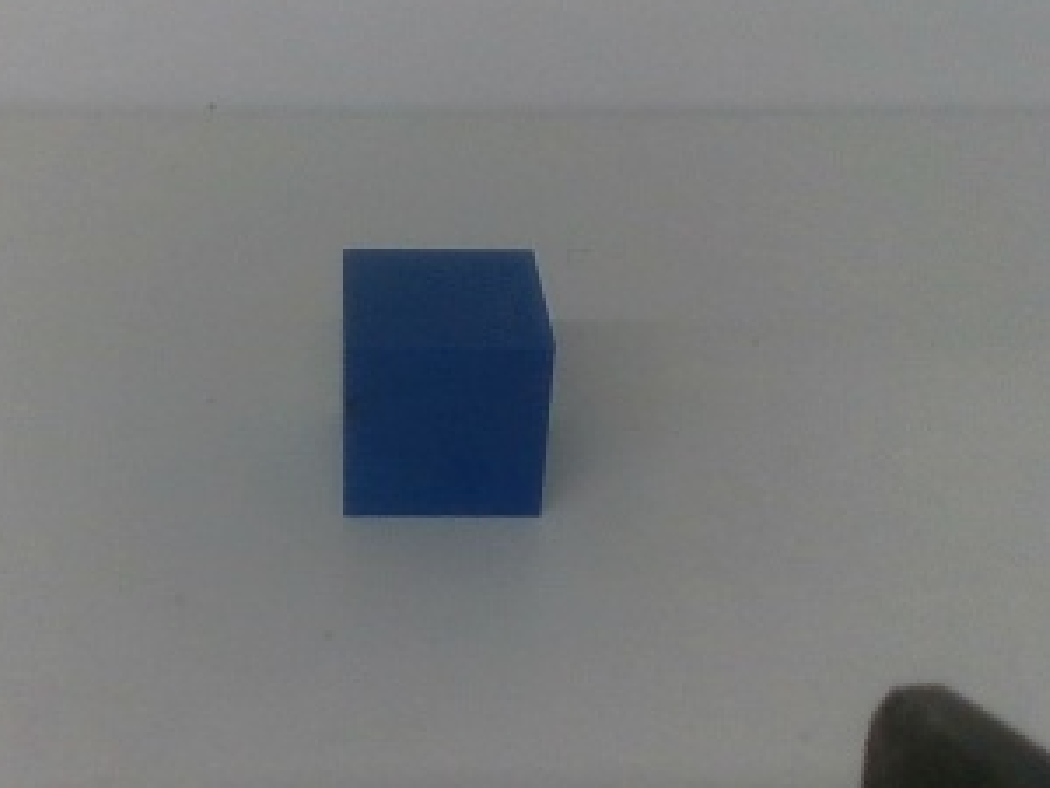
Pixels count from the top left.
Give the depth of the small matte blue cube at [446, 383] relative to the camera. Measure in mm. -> 371 mm
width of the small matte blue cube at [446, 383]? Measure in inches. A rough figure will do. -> 2 in
